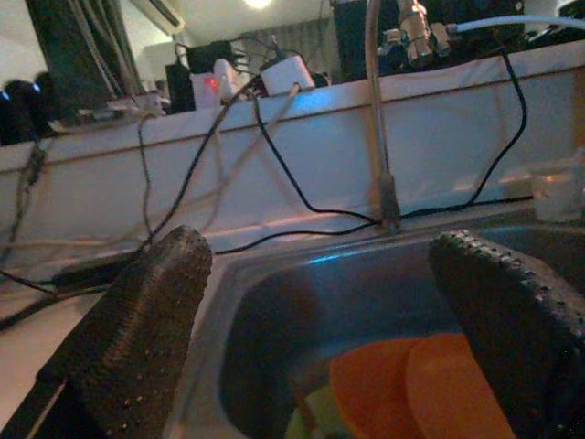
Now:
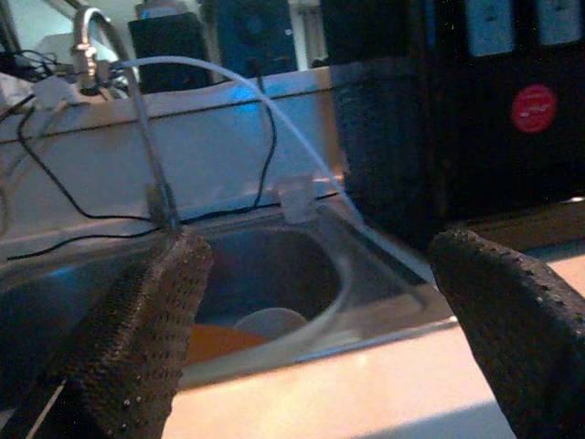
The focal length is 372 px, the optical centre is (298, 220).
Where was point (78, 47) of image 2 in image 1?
[412, 9]
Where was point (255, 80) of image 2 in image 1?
[496, 60]
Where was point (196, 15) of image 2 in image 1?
out of view
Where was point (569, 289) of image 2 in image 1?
on the gripper
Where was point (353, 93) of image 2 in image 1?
out of view
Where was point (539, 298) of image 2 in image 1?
on the gripper
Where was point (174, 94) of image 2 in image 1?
[405, 77]
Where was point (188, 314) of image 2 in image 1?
on the gripper
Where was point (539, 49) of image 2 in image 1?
out of view
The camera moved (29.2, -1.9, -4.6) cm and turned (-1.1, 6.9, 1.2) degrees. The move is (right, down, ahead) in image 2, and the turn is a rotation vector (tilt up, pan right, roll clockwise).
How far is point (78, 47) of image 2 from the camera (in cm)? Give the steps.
Match in image 1: (412, 9)
Lens distortion: small
Without the rotation = (412, 9) rotated by (1.1, -6.9, -1.2) degrees = (361, 4)
Disparity in x = 361 − 78 = 283 px
Pixels from centre = 361 − 298 = 63 px
Depth = (focal length × move right − pixels from centre × move ahead) / disparity = (372 × 29.2 − 63 × (-4.6)) / 283 = (10862.4 − (-289.8)) / 283 = 11152.2 / 283 = 39.4 cm
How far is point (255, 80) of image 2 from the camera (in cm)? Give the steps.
Match in image 1: (496, 60)
Lens distortion: small
Without the rotation = (496, 60) rotated by (1.1, -6.9, -1.2) degrees = (440, 57)
Disparity in x = 440 − 255 = 185 px
Pixels from centre = 440 − 298 = 142 px
Depth = (focal length × move right − pixels from centre × move ahead) / disparity = (372 × 29.2 − 142 × (-4.6)) / 185 = (10862.4 − (-653.2)) / 185 = 11515.6 / 185 = 62.2 cm
